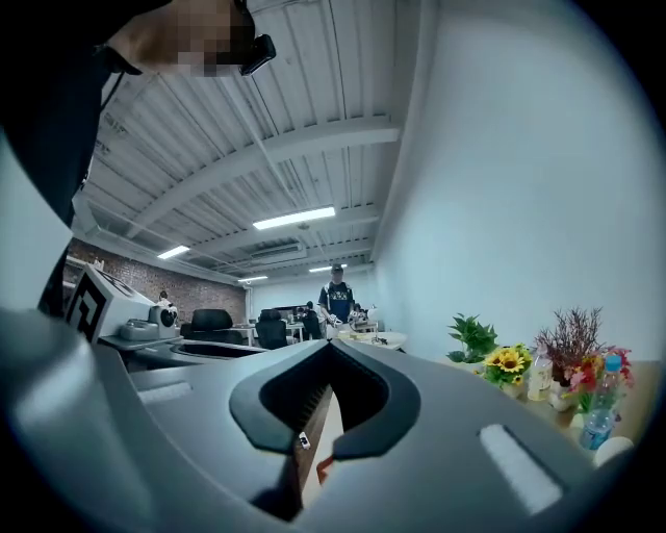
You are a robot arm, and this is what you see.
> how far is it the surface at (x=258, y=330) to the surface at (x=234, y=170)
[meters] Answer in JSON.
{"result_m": 2.139}
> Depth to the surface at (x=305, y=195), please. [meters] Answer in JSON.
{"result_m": 2.535}
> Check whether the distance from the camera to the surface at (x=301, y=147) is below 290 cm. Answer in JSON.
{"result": true}
